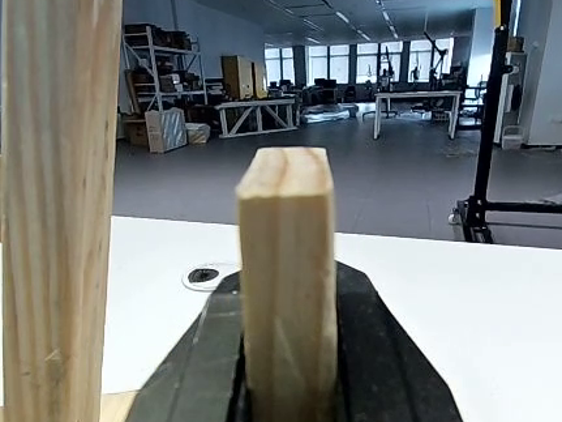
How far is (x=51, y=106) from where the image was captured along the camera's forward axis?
94 mm

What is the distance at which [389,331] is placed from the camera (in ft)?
0.212

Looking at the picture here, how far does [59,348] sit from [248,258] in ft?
0.250

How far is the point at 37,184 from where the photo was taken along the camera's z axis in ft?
0.316

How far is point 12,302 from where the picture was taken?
9.9cm

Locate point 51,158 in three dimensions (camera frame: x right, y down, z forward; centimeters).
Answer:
(-5.4, -1.2, 9.6)

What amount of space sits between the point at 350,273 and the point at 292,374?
0.027 m

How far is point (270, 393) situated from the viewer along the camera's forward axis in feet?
0.190

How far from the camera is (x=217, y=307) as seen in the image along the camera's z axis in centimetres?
7.1

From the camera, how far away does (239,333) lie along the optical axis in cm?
6.5

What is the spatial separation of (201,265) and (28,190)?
21.4 cm

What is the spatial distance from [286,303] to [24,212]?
0.075 metres

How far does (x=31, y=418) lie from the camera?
0.102 metres

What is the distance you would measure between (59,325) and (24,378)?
16 mm

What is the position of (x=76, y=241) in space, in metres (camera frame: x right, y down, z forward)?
(-0.052, 0.008, 0.102)

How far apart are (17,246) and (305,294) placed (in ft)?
0.262

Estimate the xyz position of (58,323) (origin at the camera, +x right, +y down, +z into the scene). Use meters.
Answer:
(-0.058, 0.029, 0.101)

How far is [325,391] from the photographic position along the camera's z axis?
5.8 cm
